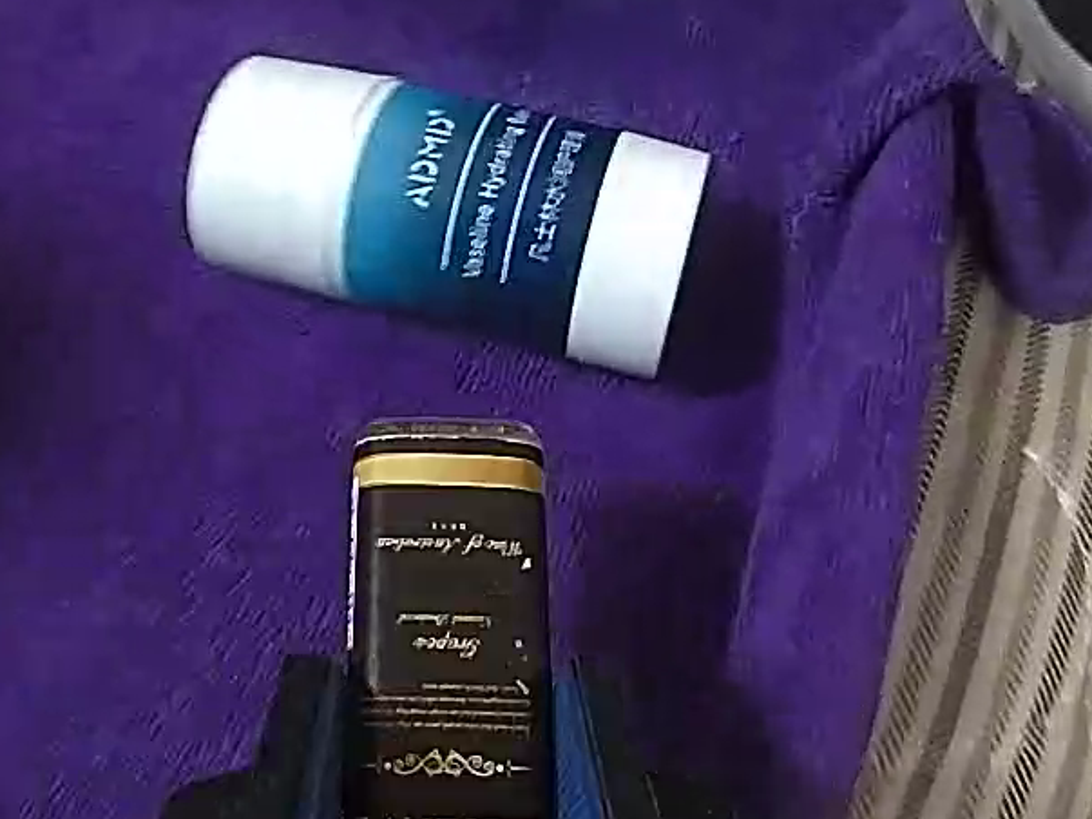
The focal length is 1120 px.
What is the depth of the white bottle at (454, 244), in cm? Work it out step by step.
True size ≈ 3.4 cm
Endpoints: (434, 324), (491, 103)
Size in the image = √((491 − 434)² + (324 − 103)²) = 228 px
Distance = focal length × true size / size in the image = 1120 × 3.4 / 228 = 16.7 cm
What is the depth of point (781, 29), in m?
0.176
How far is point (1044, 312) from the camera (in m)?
0.185
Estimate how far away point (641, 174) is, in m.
0.156
